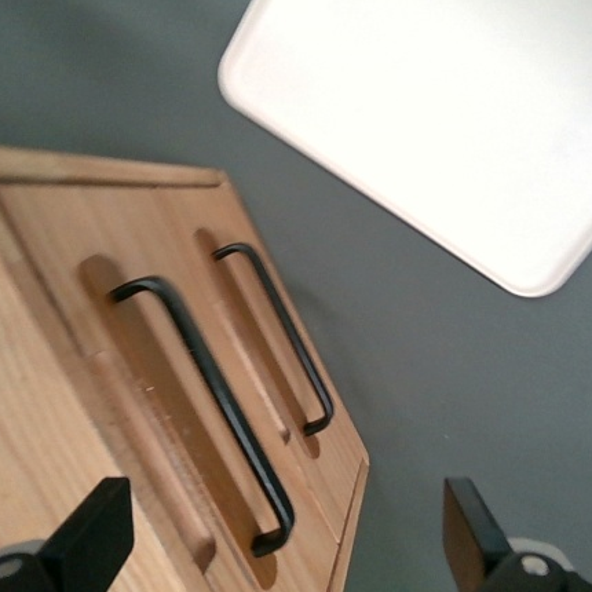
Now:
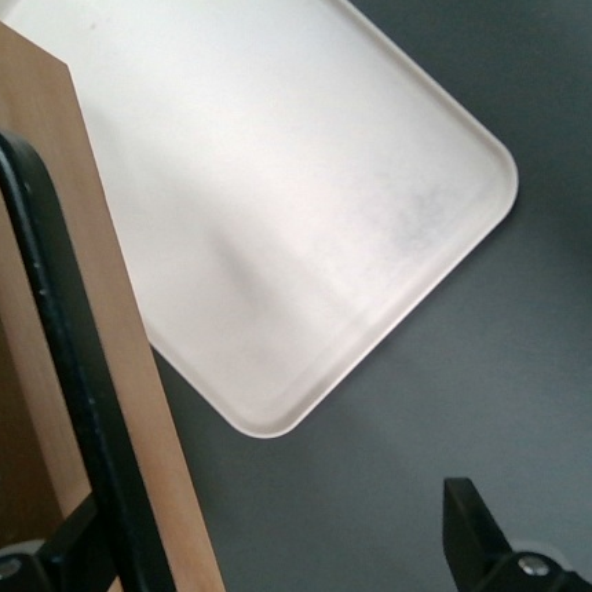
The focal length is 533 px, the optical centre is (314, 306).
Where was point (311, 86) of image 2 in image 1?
[543, 5]
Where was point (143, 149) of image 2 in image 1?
[403, 85]
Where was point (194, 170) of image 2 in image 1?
[449, 94]
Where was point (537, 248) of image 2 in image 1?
out of view
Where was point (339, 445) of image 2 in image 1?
[591, 293]
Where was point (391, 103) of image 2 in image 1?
out of view
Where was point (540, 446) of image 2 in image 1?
out of view
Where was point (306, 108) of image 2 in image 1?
[540, 24]
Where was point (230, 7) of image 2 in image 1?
out of view
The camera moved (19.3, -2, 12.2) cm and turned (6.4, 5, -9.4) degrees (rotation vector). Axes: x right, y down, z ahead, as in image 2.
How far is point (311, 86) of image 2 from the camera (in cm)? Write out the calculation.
Match in image 1: (543, 5)
Lens distortion: small
Without the rotation = (543, 5) rotated by (-6.4, -5, 9.4) degrees = (517, 121)
Disparity in x = 517 - 311 = 206 px
Pixels from centre = 517 - 314 = 203 px
Depth = (focal length * move right - pixels from centre * move ahead) / disparity = (533 * 19.3 - 203 * 12.2) / 206 = (10286.9 - 2476.6) / 206 = 7810.3 / 206 = 37.9 cm
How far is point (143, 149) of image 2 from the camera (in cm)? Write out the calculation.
Match in image 1: (403, 85)
Lens distortion: small
Without the rotation = (403, 85) rotated by (-6.4, -5, 9.4) degrees = (382, 167)
Disparity in x = 382 - 143 = 239 px
Pixels from centre = 382 - 314 = 68 px
Depth = (focal length * move right - pixels from centre * move ahead) / disparity = (533 * 19.3 - 68 * 12.2) / 239 = (10286.9 - 829.6) / 239 = 9457.3 / 239 = 39.6 cm
